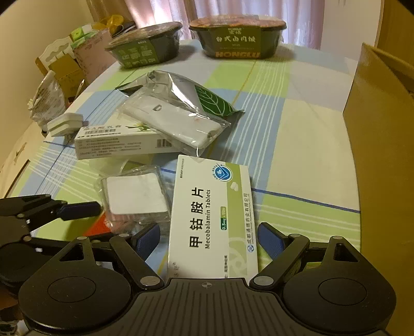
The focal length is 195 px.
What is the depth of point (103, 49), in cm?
90.1
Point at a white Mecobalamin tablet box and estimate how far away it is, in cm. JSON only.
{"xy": [214, 220], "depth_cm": 15.1}
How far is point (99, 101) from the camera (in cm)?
36.1
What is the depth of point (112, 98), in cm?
35.3
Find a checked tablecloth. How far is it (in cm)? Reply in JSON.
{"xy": [297, 134], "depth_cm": 22.9}
